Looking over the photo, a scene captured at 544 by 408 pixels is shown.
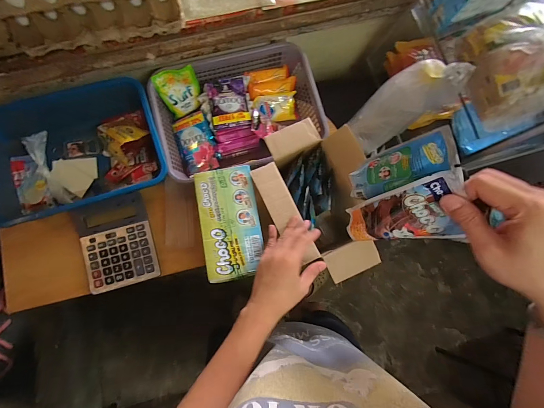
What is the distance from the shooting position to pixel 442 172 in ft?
0.92

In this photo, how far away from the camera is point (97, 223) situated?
594 mm

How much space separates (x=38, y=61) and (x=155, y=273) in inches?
18.73

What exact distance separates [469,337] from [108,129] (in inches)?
68.53

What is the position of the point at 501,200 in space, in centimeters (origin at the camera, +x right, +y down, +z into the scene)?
(19.7, -0.3, 25.4)

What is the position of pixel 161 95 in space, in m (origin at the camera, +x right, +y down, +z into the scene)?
(-0.245, -0.238, 0.614)

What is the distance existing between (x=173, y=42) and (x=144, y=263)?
462 millimetres

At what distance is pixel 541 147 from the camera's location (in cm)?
75.5

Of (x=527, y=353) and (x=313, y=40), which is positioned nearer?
(x=527, y=353)

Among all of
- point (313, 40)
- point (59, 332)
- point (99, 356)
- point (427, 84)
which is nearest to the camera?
point (427, 84)

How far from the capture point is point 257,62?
0.66 meters

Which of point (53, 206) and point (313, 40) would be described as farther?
point (313, 40)

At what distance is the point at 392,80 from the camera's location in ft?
1.73

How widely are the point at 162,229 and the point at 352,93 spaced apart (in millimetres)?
697

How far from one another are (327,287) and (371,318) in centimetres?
26.1

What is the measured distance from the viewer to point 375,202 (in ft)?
1.12

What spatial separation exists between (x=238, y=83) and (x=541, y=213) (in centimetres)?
55.8

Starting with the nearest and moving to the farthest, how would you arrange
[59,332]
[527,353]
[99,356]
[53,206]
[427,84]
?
[527,353]
[427,84]
[53,206]
[59,332]
[99,356]

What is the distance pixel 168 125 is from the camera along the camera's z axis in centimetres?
61.6

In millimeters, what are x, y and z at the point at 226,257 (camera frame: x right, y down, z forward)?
(-79, 93, 472)

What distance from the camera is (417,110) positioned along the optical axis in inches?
21.17

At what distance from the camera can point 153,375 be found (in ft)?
3.94
